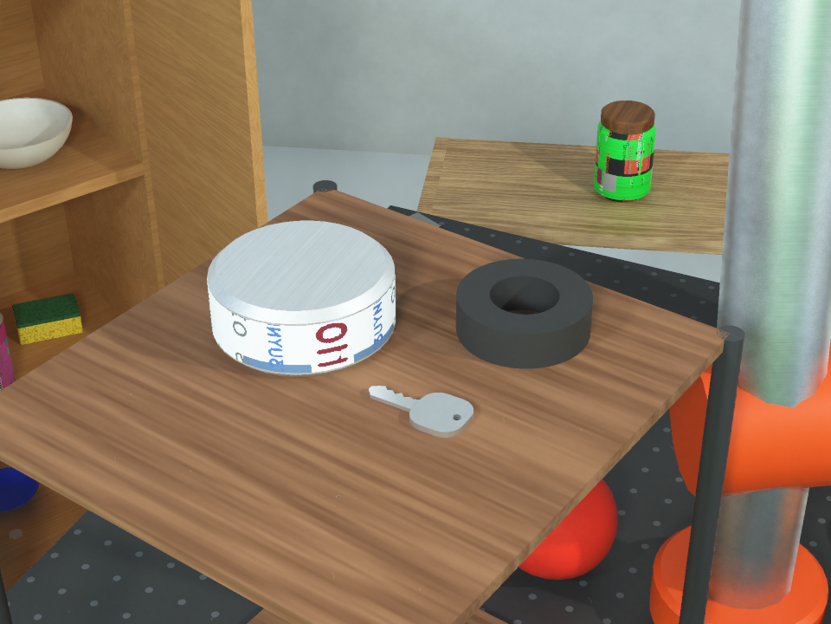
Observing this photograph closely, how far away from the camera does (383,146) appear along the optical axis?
330.7cm

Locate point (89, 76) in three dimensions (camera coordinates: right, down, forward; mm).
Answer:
(-435, -314, 1966)

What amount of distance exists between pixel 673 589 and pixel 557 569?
2.76 inches

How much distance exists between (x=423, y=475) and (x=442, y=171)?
1.193m

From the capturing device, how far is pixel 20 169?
1910 mm

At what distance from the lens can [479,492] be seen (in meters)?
0.587

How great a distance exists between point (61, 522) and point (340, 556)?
1809mm

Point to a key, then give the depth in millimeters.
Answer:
[429,411], 627 millimeters

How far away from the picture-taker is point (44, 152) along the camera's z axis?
187.9cm

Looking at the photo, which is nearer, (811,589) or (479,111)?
(811,589)

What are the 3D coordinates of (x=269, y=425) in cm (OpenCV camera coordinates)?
(-6.2, 4.8, 62.4)

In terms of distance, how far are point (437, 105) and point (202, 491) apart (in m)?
2.698

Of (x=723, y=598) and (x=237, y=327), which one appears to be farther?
(x=723, y=598)

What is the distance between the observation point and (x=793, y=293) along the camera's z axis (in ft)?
2.430

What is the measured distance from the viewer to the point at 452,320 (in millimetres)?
689

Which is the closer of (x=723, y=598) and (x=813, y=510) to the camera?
(x=723, y=598)

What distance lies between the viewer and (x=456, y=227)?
4.183 ft

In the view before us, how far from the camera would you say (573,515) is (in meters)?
0.876
